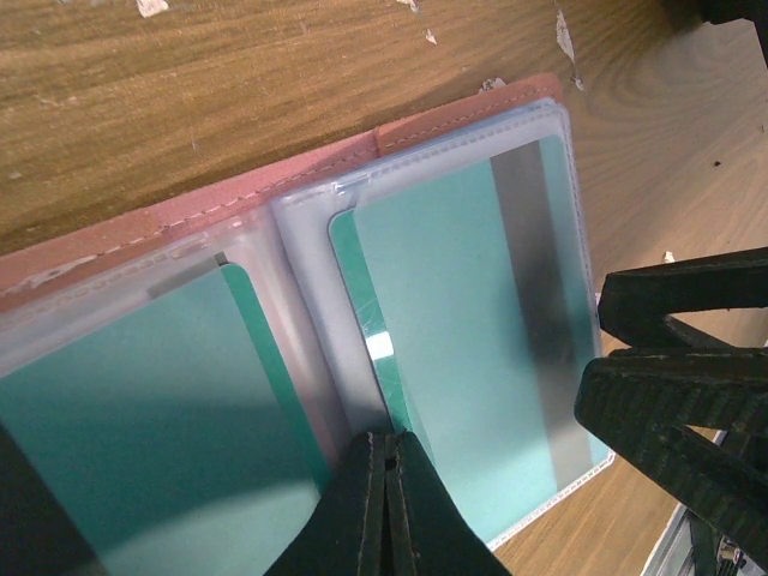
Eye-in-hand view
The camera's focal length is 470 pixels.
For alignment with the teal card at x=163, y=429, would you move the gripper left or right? left
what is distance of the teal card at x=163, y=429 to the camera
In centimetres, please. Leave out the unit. 6.6
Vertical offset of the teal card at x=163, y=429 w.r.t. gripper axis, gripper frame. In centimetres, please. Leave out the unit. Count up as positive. 2.6
